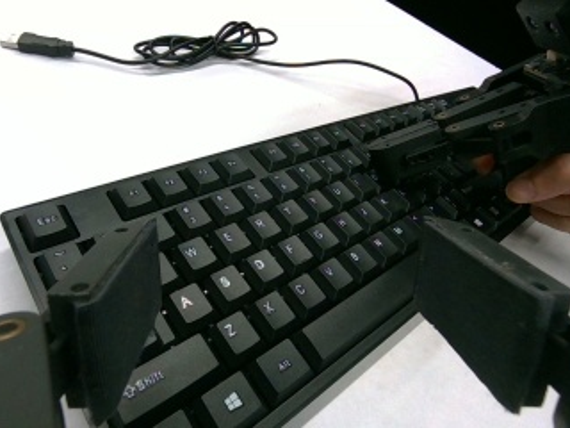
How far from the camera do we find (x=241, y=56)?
33.3 centimetres

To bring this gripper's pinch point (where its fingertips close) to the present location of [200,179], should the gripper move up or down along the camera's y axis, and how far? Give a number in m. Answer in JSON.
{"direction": "up", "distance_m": 0.025}

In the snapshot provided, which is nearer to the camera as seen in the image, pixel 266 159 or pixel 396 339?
pixel 396 339

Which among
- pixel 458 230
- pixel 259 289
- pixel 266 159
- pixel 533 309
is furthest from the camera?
pixel 266 159

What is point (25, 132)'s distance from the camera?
0.208 meters

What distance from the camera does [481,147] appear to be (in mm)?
213

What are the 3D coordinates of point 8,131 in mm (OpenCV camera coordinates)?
(-155, -46, 204)

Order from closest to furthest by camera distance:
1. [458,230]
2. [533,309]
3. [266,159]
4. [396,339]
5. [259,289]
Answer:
[533,309] < [458,230] < [259,289] < [396,339] < [266,159]

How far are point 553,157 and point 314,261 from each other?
0.139 meters

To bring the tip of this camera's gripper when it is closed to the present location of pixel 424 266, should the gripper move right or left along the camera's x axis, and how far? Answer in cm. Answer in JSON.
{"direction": "right", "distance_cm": 3.3}

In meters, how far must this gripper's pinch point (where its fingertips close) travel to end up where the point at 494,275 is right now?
0.054

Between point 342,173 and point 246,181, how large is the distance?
2.45 inches

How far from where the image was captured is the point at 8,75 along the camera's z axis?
236 mm

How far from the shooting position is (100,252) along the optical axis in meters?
0.078

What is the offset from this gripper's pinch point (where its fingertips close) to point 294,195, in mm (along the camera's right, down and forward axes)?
(3, -18, 98)

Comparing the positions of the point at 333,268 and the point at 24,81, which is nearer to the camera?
the point at 333,268

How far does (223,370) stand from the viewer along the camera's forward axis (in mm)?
142

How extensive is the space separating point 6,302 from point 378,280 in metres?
0.162

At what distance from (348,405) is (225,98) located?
22.4cm

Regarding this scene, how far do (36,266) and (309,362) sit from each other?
0.113 metres

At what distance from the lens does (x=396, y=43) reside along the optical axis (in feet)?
1.611

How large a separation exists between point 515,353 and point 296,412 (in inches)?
3.64

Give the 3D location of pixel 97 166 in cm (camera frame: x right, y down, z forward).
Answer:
(-10.4, -2.6, 20.8)

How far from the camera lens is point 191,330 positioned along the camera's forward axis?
0.476 ft

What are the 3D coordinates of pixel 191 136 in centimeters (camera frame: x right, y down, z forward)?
(-6.2, -5.1, 25.0)

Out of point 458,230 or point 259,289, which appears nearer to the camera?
point 458,230

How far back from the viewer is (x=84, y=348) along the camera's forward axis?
0.063 metres
